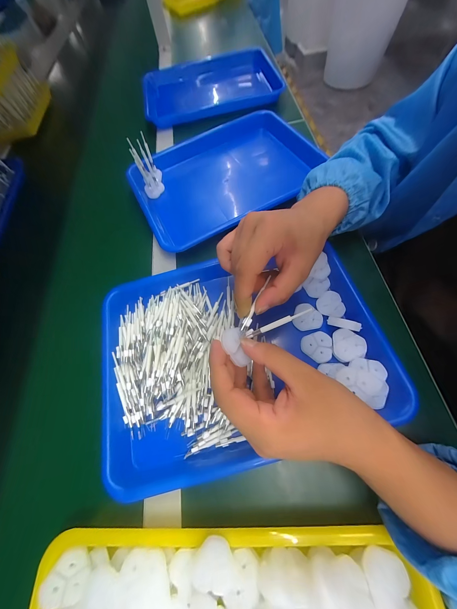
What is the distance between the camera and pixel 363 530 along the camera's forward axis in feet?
0.596

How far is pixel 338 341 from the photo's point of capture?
25.3cm

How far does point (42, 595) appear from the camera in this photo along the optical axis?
0.180 m

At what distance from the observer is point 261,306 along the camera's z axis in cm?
20.3

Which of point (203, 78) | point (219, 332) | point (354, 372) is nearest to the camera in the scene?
point (354, 372)

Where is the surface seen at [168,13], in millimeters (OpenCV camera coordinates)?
(-218, -1053, 767)

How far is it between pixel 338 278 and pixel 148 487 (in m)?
0.323

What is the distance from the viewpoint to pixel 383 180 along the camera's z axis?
259 millimetres

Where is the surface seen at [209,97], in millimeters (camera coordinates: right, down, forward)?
(-49, -547, 560)

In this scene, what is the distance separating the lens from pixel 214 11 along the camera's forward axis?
86.7 cm

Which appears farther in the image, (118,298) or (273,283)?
(118,298)

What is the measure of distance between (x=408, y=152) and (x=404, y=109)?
0.064 metres

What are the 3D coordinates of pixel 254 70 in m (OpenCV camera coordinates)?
(0.074, -0.666, 0.604)

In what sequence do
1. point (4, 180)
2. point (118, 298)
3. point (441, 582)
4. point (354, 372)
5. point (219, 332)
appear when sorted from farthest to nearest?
point (4, 180), point (118, 298), point (219, 332), point (354, 372), point (441, 582)

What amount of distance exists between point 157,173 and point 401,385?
50.1 cm

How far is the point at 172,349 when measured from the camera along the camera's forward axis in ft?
0.819

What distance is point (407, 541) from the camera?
164mm

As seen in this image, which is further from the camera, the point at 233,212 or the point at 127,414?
the point at 233,212

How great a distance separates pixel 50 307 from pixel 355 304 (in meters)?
0.849

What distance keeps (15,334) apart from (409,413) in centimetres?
92.0

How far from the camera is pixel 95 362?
753mm

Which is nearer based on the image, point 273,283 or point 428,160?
point 273,283

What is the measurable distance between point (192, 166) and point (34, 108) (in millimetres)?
499
